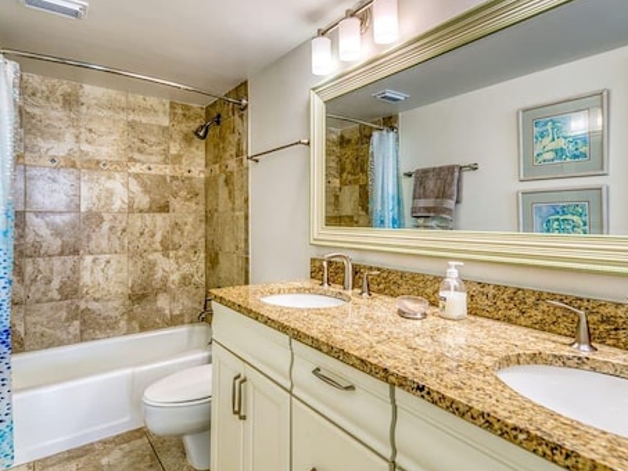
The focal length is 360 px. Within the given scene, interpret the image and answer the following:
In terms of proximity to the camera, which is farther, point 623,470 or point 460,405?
point 460,405

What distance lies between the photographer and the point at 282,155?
2131 millimetres

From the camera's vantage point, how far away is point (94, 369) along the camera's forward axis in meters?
2.51

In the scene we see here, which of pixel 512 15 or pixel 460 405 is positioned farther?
pixel 512 15

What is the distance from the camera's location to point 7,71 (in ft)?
5.85

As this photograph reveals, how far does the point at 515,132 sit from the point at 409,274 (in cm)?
62

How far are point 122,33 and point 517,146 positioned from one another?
1.96 metres

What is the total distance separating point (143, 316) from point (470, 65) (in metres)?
2.75

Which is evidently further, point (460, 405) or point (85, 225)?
point (85, 225)

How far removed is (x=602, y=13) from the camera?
0.92 m

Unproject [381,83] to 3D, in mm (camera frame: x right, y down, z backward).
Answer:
(287, -642, -1501)

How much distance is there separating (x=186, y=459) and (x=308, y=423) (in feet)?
4.25

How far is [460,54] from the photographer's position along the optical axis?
123 cm

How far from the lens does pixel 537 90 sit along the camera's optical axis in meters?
1.06

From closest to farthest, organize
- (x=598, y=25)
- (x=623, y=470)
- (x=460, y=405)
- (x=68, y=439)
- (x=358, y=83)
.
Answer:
(x=623, y=470), (x=460, y=405), (x=598, y=25), (x=358, y=83), (x=68, y=439)

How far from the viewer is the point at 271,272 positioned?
2.26 m

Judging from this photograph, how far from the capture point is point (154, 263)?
288cm

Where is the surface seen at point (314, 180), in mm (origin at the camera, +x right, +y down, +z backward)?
(1, -287, -1861)

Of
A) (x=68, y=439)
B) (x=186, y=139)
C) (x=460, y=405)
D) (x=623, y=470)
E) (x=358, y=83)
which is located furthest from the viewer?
(x=186, y=139)

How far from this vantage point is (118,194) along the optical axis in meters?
2.72

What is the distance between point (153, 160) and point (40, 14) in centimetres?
127

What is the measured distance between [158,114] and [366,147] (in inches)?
79.4

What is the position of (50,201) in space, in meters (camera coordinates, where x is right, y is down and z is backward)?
(-1.83, -0.24, -2.48)
